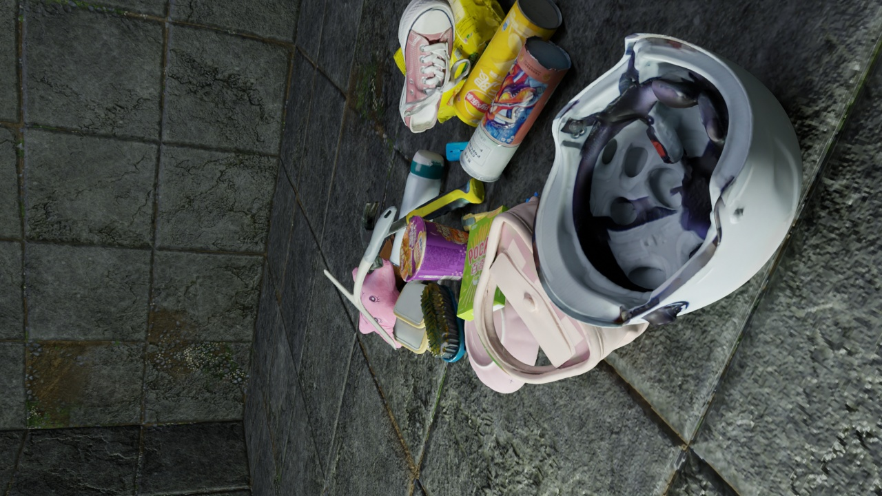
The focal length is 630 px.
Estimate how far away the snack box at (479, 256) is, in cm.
92.0
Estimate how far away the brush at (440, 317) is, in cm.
104.1
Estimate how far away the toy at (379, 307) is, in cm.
131.6
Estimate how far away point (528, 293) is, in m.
0.70
